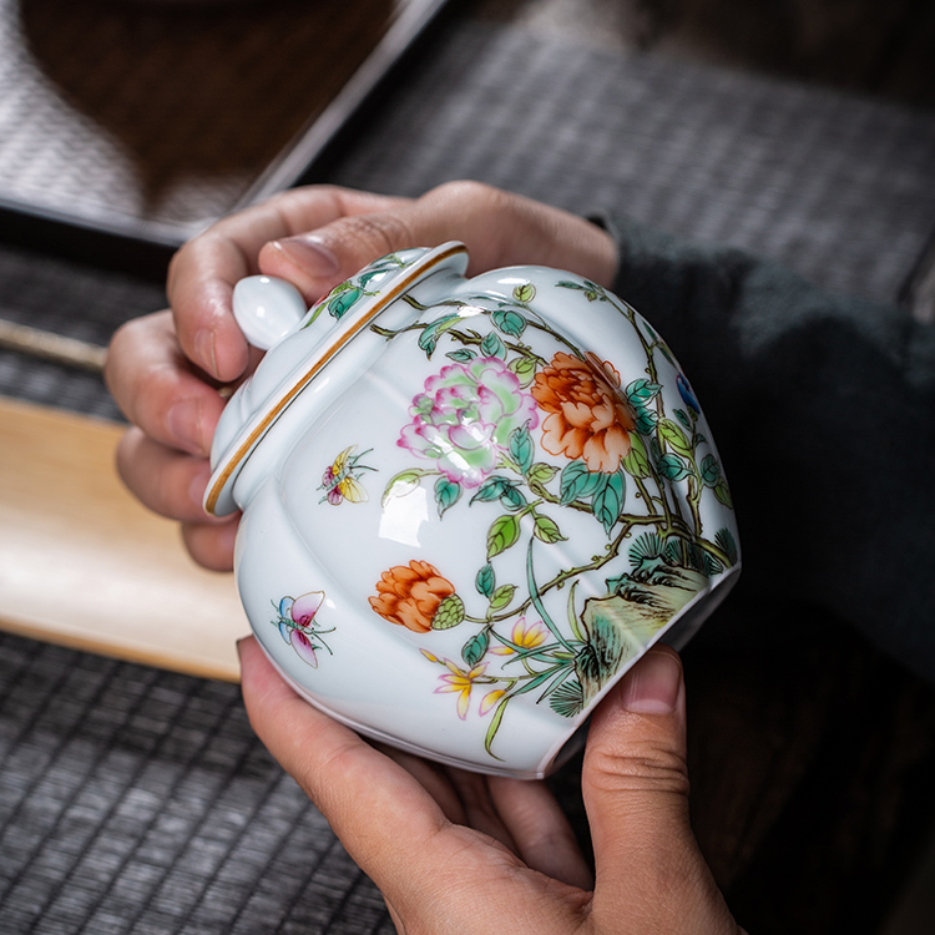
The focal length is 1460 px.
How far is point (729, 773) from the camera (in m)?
0.36
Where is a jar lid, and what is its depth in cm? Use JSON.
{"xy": [312, 358], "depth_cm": 28.4}
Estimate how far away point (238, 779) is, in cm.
36.8
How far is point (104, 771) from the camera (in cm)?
36.9
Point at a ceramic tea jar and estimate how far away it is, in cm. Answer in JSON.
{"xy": [468, 501], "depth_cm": 27.1}
